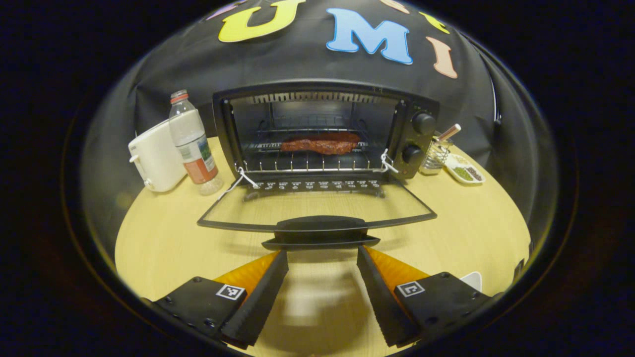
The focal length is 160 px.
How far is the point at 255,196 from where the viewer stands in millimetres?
265

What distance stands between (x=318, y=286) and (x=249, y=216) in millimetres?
155

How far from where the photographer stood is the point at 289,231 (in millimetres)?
127

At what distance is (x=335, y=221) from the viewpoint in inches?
5.33

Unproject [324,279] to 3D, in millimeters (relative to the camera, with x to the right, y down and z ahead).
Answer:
(7, 129, 152)

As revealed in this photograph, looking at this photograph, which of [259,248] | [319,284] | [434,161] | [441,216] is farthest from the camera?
[434,161]

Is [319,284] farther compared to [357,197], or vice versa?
[357,197]

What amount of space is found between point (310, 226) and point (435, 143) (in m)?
0.34

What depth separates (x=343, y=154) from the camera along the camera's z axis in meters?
0.30

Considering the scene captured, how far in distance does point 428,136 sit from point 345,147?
16.5cm

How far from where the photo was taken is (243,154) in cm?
26.1

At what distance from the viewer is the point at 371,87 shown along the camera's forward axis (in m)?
0.17

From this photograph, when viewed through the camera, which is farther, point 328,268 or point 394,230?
point 394,230

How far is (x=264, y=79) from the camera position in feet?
1.34

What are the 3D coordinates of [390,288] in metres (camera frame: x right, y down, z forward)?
(0.043, 0.072, 0.067)

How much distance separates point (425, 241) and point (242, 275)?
0.24m

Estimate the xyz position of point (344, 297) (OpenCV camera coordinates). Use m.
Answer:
(0.029, 0.146, 0.131)

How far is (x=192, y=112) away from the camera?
18.6 cm

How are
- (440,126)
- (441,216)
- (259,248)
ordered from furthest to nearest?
1. (440,126)
2. (441,216)
3. (259,248)

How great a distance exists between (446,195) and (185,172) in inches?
25.69

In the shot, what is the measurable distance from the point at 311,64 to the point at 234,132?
415 millimetres

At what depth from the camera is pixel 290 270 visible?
0.16 meters

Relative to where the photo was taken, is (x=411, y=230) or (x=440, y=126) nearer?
(x=411, y=230)
